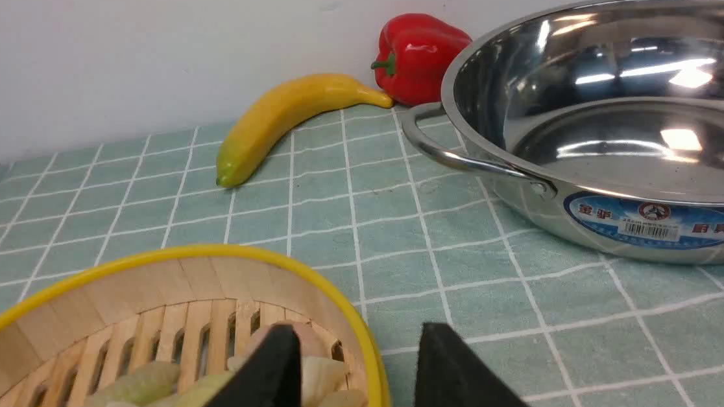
1. Does the surface at (x=4, y=343) lie farther from the camera than the surface at (x=222, y=161)?
no
2. Camera distance of the surface at (x=44, y=293)? Give it in meters. Tell me briefly.
Looks like 0.302 meters.
3. Along the viewing direction, how far away is the surface at (x=236, y=194)? Give it in meters. Answer in a sentence.
The camera is 0.441 meters from the surface at (x=236, y=194).
4. Is the surface at (x=634, y=283) less than 0.6 meters out from the lens?
yes
5. What's the depth to the surface at (x=120, y=208)? Give it in meters. Answer in a sentence.
That's 0.450 meters.
6. need distance the surface at (x=120, y=208) to the surface at (x=44, y=293)
Give it in meters. Tell me briefly.
roughly 0.156 meters
